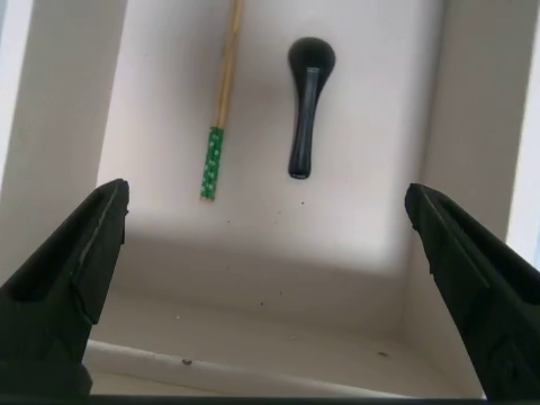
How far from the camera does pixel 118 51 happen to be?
35.9cm

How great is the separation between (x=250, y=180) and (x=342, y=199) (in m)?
0.092

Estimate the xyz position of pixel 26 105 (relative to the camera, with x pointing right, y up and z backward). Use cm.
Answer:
(-16.4, 6.6, -23.3)

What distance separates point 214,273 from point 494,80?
0.925 feet

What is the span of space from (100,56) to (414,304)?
0.365m

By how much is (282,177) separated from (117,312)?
0.630 ft

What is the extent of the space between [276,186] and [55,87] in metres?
0.206

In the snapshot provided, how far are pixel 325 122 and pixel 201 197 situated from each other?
0.144 m

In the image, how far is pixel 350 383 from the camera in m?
0.239

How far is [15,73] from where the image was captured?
220 millimetres

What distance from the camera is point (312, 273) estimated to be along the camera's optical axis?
0.362 meters

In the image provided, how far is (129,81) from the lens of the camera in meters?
0.361

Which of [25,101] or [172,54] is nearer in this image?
[25,101]

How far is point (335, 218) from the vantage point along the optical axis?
14.33 inches

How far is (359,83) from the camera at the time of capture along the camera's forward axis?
37.5 centimetres

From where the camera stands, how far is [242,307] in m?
0.356

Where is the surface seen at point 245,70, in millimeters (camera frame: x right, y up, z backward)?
(-25, 134, -370)

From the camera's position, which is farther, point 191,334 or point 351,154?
point 351,154

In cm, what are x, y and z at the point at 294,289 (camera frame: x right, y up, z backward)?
(2.3, -8.5, -36.0)

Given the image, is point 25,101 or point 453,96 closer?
point 25,101

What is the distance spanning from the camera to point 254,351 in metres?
0.263
